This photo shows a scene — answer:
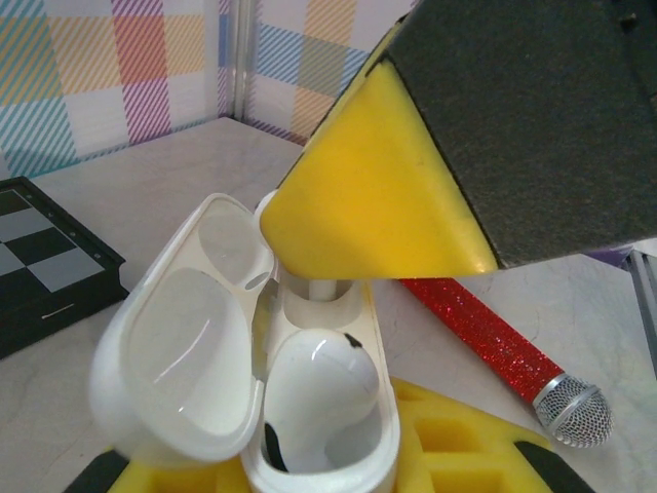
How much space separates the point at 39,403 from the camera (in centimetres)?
26.9

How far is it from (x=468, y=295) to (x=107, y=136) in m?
0.538

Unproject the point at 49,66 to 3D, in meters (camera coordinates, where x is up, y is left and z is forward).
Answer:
(0.219, 0.329, 0.480)

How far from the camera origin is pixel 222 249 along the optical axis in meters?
0.075

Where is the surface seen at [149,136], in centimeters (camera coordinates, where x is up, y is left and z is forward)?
(18.2, 28.3, 65.4)

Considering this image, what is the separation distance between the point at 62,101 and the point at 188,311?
585 mm

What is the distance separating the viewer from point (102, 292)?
332mm

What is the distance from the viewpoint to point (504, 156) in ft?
0.186

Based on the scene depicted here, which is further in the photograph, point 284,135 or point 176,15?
point 284,135

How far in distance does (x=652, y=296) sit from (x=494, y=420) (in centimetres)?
59.4

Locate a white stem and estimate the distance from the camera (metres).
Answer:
(323, 291), 0.079 metres

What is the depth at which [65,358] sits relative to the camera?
298mm

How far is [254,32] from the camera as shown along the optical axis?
2.411 feet

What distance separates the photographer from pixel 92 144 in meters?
0.568

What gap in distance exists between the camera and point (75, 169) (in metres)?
0.520

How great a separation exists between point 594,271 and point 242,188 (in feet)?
1.608

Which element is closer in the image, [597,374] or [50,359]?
[50,359]

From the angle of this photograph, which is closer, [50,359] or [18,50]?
[50,359]
